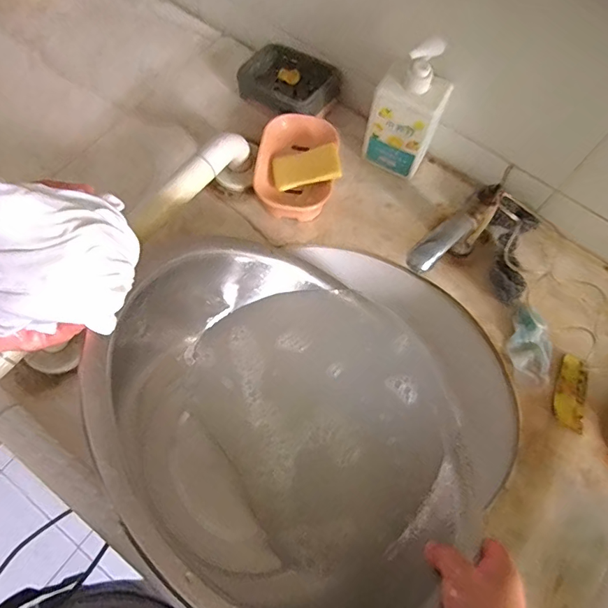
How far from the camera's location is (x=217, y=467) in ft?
1.40

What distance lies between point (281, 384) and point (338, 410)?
65 mm

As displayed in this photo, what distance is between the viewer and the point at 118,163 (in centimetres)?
63.1

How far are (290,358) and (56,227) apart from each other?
31.9cm

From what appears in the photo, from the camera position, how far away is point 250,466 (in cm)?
42.9

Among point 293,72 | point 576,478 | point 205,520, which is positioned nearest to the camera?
point 205,520

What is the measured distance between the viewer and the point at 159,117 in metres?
0.65

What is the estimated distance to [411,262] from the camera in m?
0.47

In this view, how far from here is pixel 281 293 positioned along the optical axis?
508 millimetres

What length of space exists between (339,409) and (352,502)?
0.09 meters

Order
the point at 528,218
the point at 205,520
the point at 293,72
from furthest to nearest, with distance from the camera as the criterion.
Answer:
the point at 293,72, the point at 528,218, the point at 205,520

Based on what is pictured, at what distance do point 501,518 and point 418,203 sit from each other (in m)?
0.39

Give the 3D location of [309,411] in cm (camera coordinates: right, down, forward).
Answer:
(0.6, 10.8, 45.8)

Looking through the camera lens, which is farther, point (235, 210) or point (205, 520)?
point (235, 210)

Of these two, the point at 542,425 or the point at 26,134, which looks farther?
the point at 26,134

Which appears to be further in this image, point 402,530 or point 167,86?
point 167,86

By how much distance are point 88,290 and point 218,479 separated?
0.911 ft

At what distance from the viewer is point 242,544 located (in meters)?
0.40

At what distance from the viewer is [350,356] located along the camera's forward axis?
1.586 ft

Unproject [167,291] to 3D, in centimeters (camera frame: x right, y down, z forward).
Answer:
(-12.2, -1.2, 40.5)

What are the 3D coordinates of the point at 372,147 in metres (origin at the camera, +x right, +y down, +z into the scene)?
(0.090, -0.207, 0.603)

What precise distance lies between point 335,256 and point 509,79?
0.59 metres

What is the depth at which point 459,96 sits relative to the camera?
906mm
